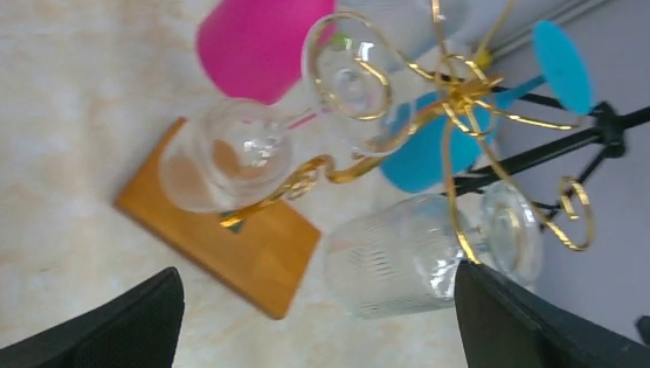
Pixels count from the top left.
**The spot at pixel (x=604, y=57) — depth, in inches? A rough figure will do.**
35

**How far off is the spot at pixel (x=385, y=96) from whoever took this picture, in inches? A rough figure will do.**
10

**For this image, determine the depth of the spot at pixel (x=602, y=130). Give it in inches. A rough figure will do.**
25

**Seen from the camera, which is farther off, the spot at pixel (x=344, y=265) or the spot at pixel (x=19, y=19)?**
spot at pixel (x=19, y=19)

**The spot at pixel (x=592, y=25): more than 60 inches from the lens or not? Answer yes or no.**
no

